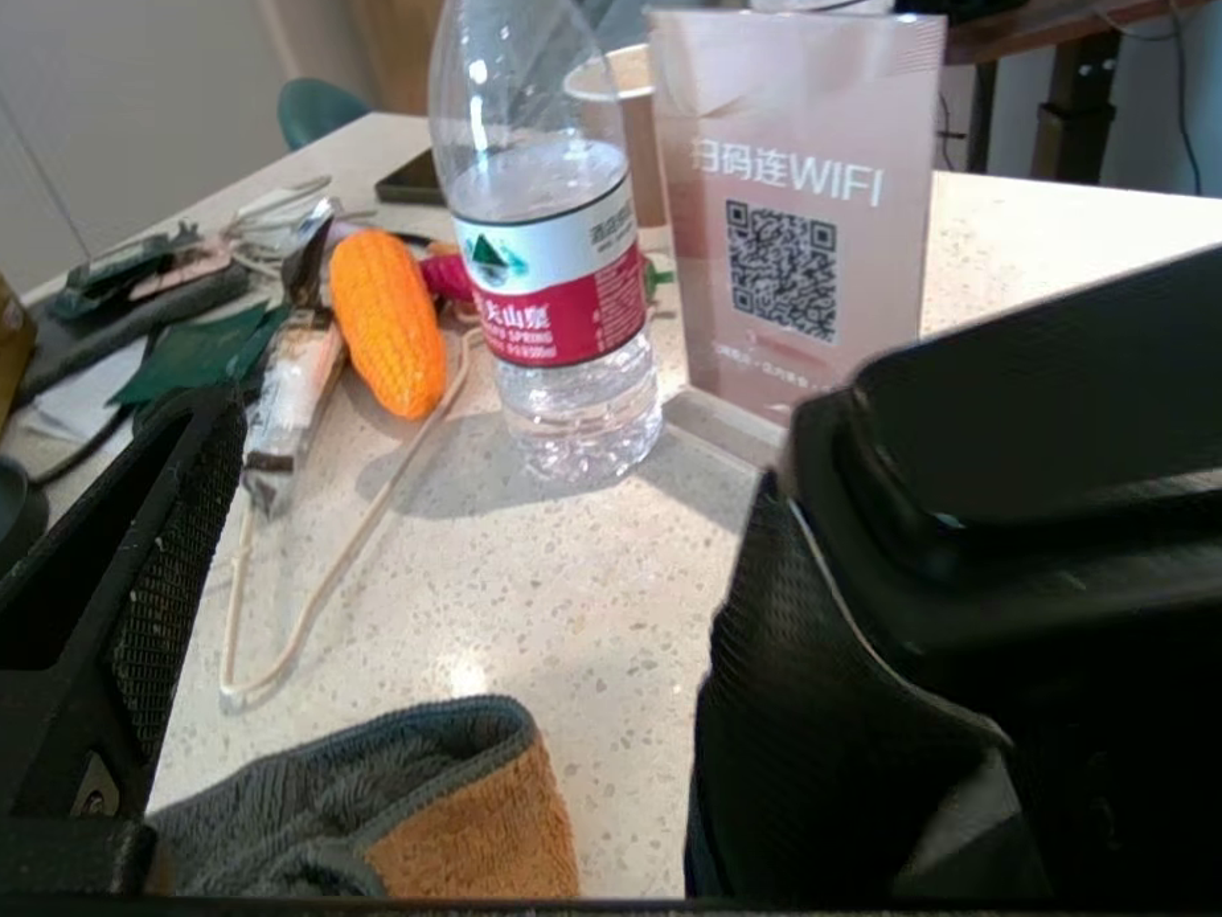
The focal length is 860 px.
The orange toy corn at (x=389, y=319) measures 5 cm across.
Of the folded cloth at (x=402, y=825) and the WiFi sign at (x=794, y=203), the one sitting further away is the WiFi sign.
